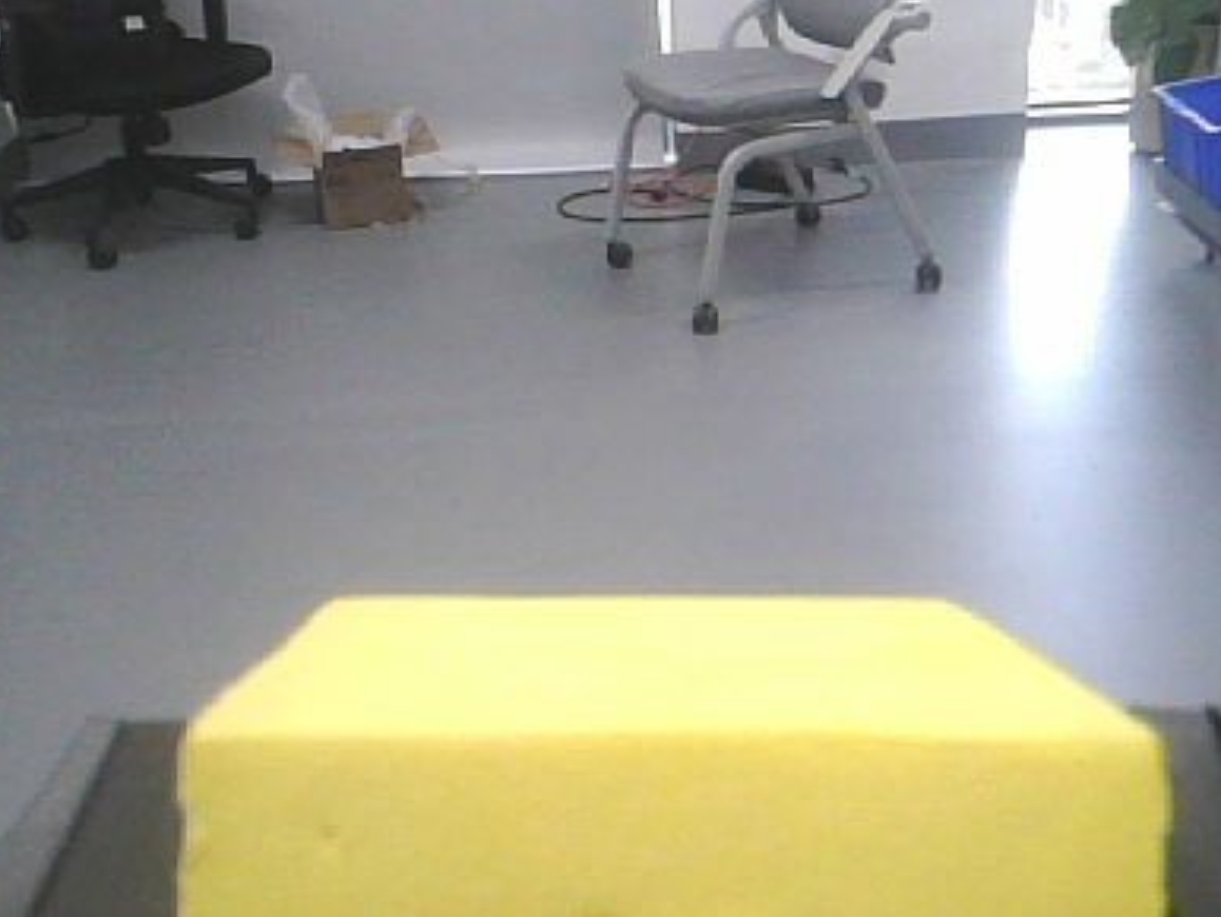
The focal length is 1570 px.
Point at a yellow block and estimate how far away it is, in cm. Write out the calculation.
Pixel: (593, 902)
Opposite edges: (181, 901), (1162, 901)
Span in pixels = 1162 - 181 = 981 px
Real span ≈ 5.2 cm
Distance from the camera = focal length · real span / span in pixels = 1570 · 5.2 / 981 = 8.3 cm
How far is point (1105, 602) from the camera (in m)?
2.02
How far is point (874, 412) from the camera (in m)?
2.59
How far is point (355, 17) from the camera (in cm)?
384.8
